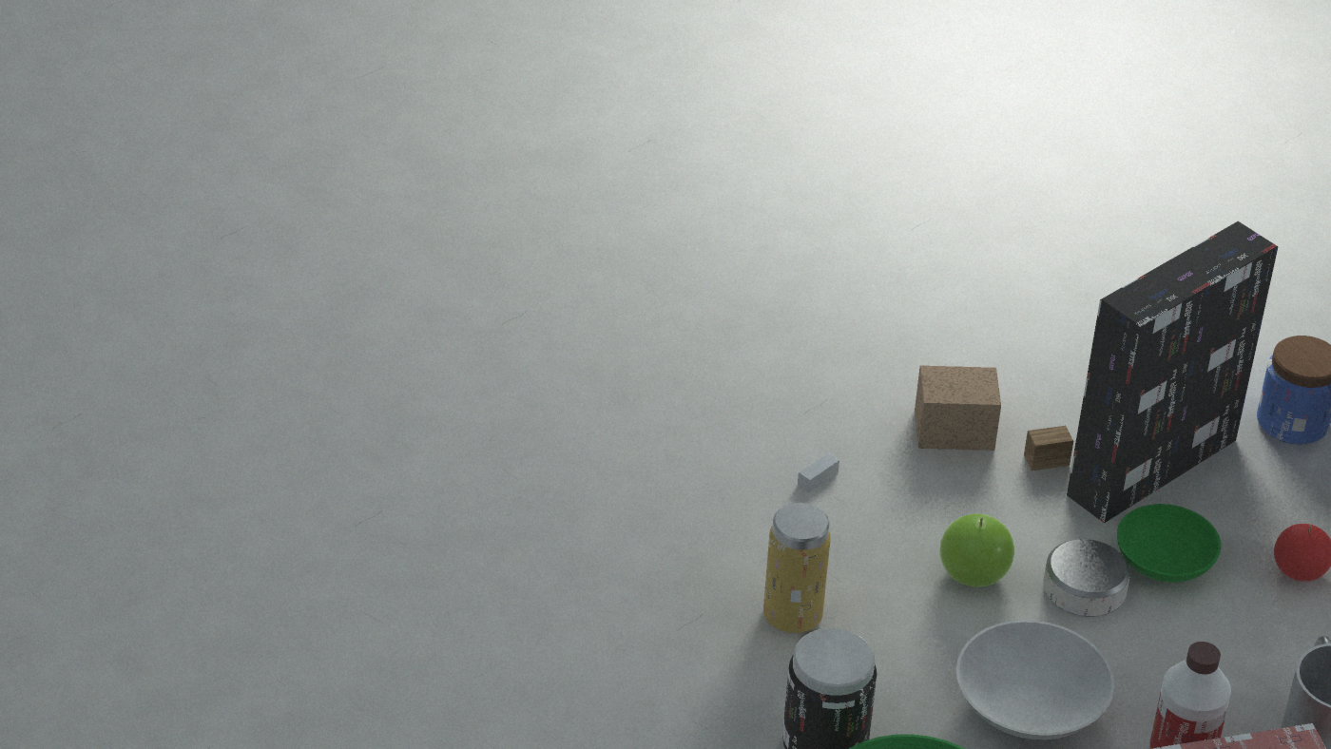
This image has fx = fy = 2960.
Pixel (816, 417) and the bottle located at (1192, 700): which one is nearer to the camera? the bottle located at (1192, 700)
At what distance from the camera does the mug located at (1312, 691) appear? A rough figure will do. ~2.9 meters
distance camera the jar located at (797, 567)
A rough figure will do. ~2.9 meters
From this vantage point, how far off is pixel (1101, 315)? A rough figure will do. ~3.0 meters
